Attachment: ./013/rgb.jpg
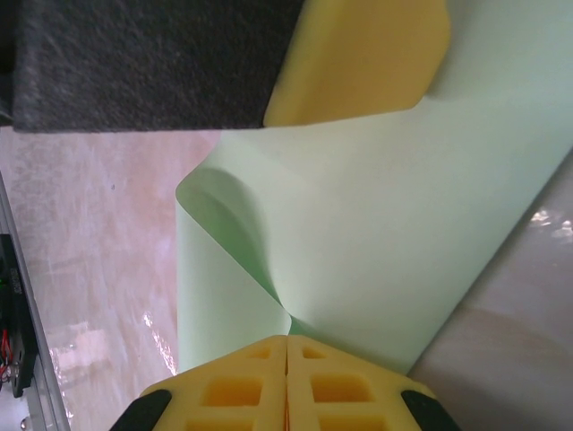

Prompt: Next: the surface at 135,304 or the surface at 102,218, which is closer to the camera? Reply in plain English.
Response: I'd say the surface at 135,304.

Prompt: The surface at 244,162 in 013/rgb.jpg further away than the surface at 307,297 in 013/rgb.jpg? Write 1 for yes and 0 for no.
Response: 1

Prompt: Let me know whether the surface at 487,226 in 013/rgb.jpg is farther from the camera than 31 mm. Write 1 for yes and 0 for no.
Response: 1

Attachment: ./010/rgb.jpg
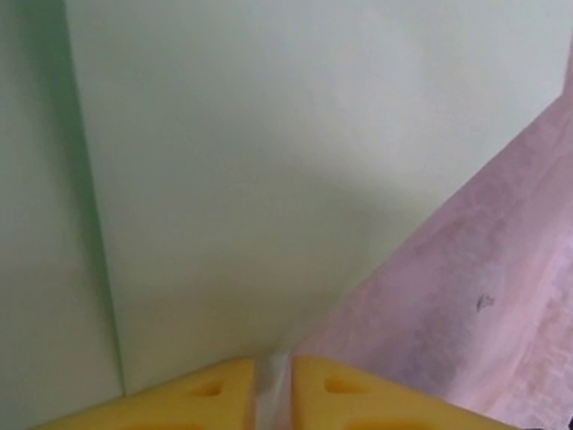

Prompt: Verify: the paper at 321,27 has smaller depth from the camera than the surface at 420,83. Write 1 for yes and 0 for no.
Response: 1

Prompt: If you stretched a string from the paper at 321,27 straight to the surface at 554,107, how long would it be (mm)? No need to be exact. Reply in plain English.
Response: That's roughly 98 mm.

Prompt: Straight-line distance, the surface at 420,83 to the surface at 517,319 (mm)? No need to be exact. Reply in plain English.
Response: About 125 mm, straight-line.

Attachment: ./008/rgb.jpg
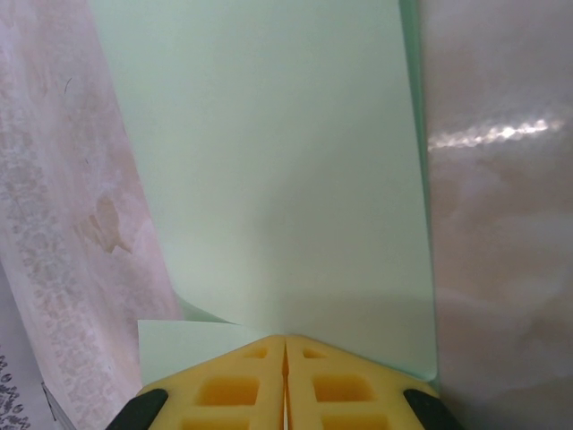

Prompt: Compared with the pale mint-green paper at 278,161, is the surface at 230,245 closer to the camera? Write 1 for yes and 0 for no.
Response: 0

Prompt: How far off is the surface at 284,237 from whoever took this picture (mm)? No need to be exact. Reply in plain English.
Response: I'd say 85 mm.

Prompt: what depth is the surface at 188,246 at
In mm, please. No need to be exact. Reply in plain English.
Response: The surface at 188,246 sits about 116 mm away.

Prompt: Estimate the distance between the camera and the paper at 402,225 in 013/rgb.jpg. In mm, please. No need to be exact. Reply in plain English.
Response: Looks like 81 mm.

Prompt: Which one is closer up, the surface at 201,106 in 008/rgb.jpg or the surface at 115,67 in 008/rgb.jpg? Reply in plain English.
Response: The surface at 201,106 in 008/rgb.jpg.

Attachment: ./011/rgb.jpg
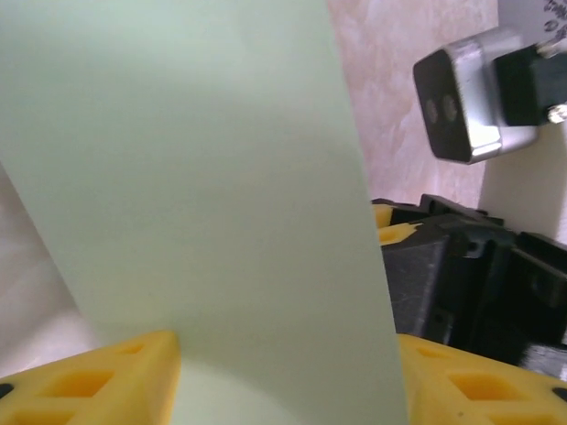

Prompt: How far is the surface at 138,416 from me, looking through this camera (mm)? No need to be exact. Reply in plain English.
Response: It's about 68 mm away.

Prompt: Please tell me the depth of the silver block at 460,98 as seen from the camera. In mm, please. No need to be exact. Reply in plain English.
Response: Somewhere near 105 mm.

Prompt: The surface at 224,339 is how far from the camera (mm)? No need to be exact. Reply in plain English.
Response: Depth: 88 mm.

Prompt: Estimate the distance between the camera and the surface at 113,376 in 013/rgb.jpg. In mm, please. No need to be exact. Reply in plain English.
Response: The camera is 191 mm from the surface at 113,376 in 013/rgb.jpg.

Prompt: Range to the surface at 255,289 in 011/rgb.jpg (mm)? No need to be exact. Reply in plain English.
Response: It's about 83 mm away.

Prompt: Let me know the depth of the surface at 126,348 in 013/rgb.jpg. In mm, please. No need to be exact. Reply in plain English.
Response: Depth: 182 mm.

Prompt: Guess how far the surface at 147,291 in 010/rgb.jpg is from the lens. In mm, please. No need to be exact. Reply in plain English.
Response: 76 mm or so.

